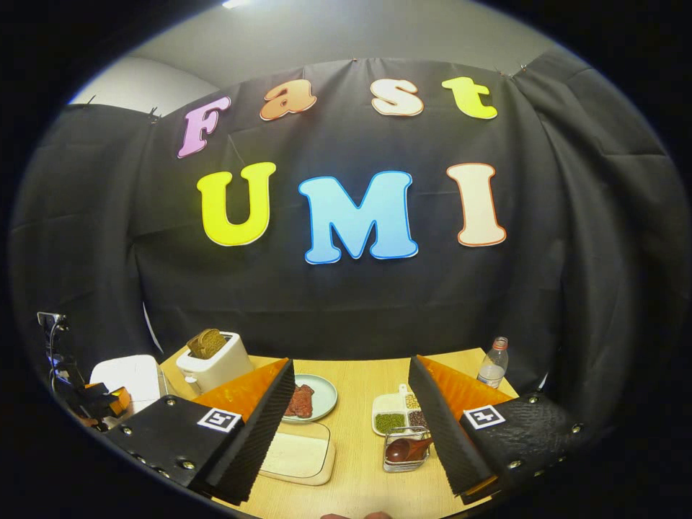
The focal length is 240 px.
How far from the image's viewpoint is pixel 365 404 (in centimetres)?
45.6

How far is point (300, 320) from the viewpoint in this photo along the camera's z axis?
0.71m

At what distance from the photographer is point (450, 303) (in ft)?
2.17

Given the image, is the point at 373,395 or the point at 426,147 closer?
the point at 373,395

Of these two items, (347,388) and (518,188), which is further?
(518,188)

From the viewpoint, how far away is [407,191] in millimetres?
655

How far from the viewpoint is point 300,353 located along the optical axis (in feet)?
2.36

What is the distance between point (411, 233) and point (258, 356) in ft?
2.35

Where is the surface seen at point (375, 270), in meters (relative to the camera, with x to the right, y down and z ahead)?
(0.086, 0.037, 0.675)

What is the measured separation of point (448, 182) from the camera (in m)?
0.64

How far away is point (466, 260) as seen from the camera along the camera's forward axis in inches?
25.49

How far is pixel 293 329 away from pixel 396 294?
357mm

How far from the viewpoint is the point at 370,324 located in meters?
0.69

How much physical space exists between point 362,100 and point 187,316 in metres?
1.13

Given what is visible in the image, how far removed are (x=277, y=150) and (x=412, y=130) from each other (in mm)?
464

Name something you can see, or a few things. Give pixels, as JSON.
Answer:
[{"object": "wooden spoon", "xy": [407, 450]}]

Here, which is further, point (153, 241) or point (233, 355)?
point (153, 241)

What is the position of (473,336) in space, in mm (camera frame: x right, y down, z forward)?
(432, 294, 662)
